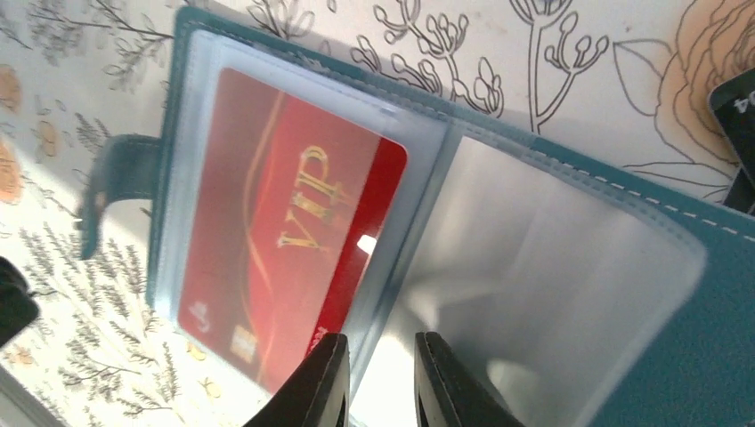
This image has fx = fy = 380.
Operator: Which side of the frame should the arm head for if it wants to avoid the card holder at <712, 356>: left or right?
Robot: left
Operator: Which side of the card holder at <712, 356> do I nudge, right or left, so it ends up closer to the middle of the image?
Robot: right
